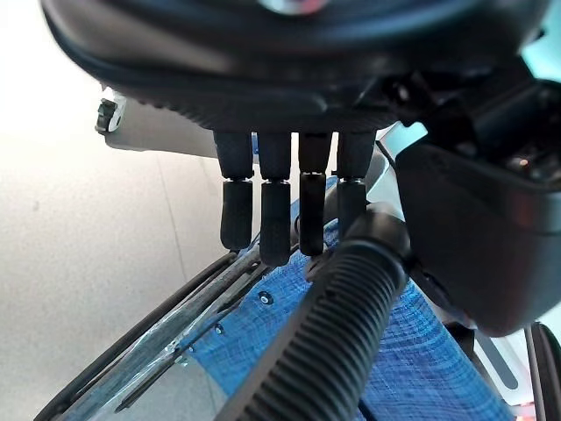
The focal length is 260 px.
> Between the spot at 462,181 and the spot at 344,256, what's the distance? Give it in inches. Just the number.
1.5
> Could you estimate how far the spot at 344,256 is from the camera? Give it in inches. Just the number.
3.3
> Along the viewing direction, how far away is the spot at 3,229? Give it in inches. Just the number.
25.4
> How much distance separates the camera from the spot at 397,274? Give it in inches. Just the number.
3.2
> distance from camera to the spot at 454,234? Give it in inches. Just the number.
2.7
